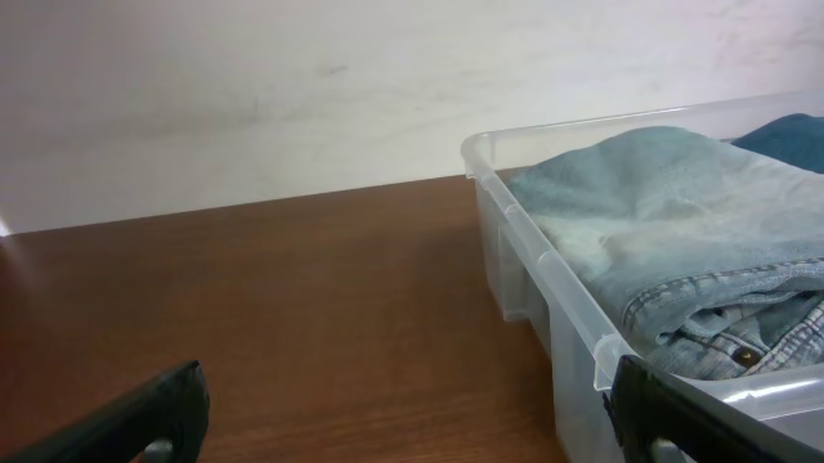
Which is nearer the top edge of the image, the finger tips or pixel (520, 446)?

the finger tips

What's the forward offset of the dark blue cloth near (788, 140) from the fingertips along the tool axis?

27.0 centimeters

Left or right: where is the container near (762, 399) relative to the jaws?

right

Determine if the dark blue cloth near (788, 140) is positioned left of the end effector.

nope

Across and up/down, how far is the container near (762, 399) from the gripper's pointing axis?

10.4 centimeters to the right; 2.6 centimeters down

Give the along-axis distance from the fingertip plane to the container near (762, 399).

1.8 centimeters

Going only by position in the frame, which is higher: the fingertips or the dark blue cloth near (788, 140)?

the dark blue cloth near (788, 140)

